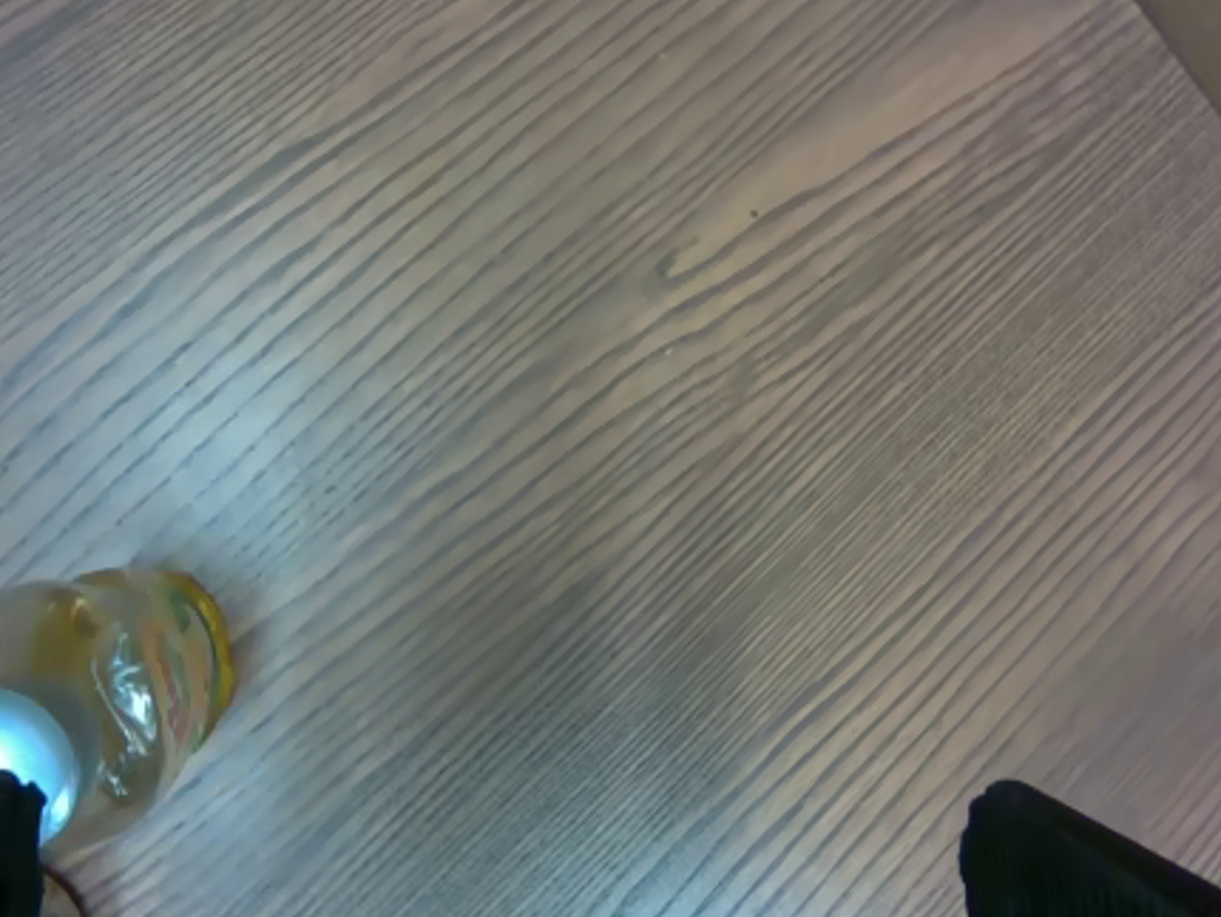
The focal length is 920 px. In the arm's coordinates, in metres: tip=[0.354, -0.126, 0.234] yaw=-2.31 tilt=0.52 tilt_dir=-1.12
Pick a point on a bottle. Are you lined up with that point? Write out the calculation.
Bottle: at (83, 671)
Where the gripper would land: (388, 618)
Offset right in the picture: about -0.071 m
Offset up in the picture: about 0.000 m
Picture right, in the arm's axes = (cos(yaw), sin(yaw)) = (cos(-2.31), sin(-2.31)) = (-0.674, -0.739)
Picture up, in the arm's axes = (-sin(yaw), cos(yaw)) = (0.739, -0.674)
Move = offset right * picture right + offset up * picture up = -0.071 * (-0.674, -0.739) + 0.000 * (0.739, -0.674) = (0.048, 0.052) m
Goal = tip + move = (0.354, -0.126) + (0.048, 0.052) = (0.402, -0.074) m
Length of the move = sqrt(0.048^2 + 0.052^2) = 0.071 m
Lined up (within 0.02 m)? 0.071 >= 0.02, so no
